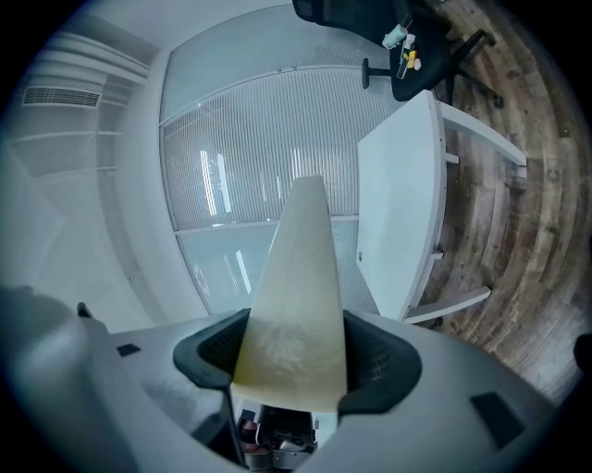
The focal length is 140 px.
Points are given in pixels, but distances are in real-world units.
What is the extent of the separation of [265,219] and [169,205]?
0.918 m

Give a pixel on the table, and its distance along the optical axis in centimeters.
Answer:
(397,203), 39.4 centimeters

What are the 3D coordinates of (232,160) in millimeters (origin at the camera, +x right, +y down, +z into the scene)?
(-432, -514, 807)

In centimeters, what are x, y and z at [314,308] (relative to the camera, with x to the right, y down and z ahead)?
(1.0, 4.3, 7.9)

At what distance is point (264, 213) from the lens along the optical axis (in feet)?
3.018

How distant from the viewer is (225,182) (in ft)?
2.838

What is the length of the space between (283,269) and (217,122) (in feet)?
3.764

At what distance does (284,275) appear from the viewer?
99 millimetres

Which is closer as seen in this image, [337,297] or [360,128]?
[337,297]

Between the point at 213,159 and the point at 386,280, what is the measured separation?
4.040ft

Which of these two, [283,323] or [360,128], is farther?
[360,128]

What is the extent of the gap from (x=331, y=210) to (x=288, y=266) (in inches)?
32.31

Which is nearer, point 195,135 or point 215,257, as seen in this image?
point 195,135

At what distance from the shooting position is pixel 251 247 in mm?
1015

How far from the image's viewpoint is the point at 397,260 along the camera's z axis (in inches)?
16.46

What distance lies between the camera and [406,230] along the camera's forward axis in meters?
0.354

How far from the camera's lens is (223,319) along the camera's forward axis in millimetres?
64

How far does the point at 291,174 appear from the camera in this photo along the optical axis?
0.812 metres
